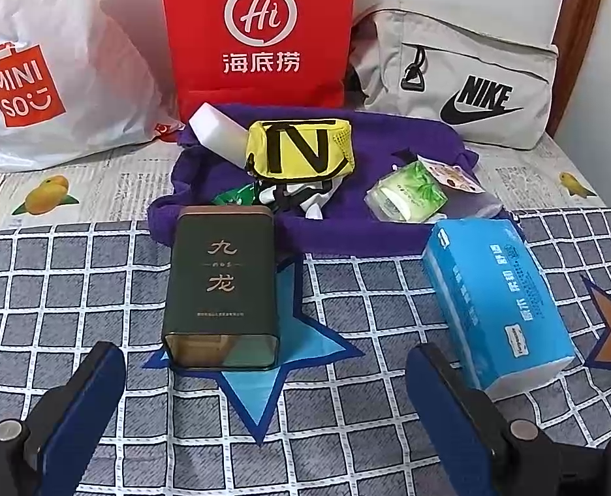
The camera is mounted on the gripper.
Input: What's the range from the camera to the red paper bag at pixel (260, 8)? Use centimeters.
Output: 40.7 cm
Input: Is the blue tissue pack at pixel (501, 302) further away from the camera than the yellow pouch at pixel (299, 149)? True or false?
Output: false
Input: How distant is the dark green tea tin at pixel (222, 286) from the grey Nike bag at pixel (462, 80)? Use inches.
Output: 17.1 in
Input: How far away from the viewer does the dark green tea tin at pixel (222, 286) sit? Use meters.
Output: 0.275 m
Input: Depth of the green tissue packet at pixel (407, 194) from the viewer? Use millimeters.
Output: 395 mm
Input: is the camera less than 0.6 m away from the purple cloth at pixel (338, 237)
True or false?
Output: true
